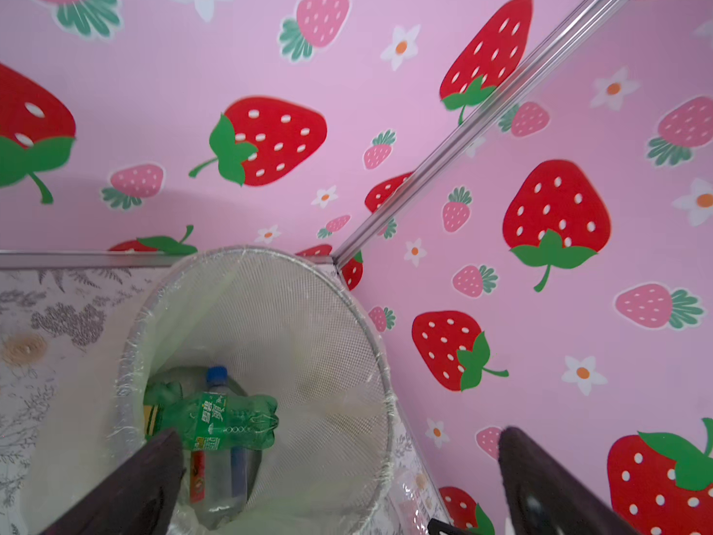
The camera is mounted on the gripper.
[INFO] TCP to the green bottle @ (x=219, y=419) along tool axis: 7.2 inches
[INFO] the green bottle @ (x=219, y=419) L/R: left
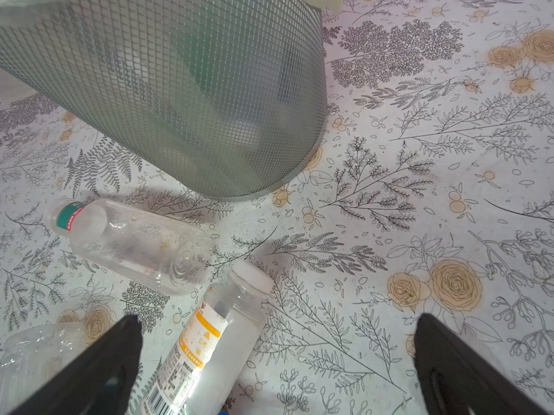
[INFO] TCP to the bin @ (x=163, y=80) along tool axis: 3.6 inches
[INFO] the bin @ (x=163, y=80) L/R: left
